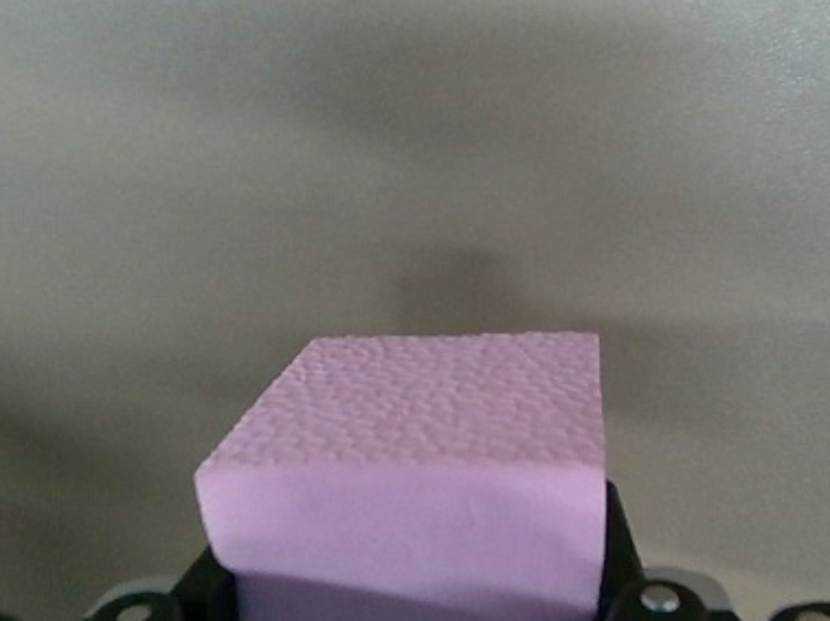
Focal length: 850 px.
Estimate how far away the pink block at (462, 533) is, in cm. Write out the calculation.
Real span ≈ 5.7 cm
Endpoints: (208, 539), (601, 530)
Span in pixels = √((601 - 208)² + (539 - 530)²) = 393 px
Distance = focal length · real span / span in pixels = 850 · 5.7 / 393 = 12.3 cm
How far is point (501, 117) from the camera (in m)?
0.24
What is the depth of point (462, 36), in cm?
23.4
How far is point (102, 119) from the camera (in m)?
0.26
